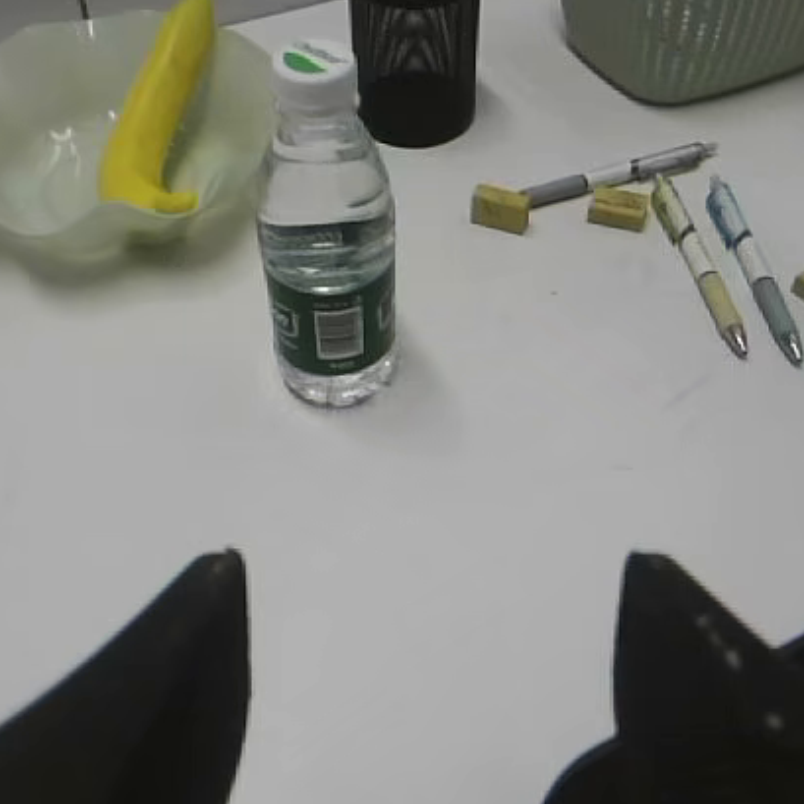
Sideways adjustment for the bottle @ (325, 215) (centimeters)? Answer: Best guess: 3.7 cm to the left.
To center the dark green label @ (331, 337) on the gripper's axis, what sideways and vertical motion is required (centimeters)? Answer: To center the dark green label @ (331, 337) on the tool axis, the gripper moves 3.8 cm to the left and 6.5 cm down.
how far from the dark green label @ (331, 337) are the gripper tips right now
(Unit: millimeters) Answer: Close to 305 mm.
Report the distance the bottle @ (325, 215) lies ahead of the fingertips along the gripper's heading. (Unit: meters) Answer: Approx. 0.275 m.
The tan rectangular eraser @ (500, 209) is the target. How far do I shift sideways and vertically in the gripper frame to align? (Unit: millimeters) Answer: Shift 46 mm to the right and 38 mm down.
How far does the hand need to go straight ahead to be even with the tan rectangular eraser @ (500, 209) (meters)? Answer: 0.432 m from the fingertips.
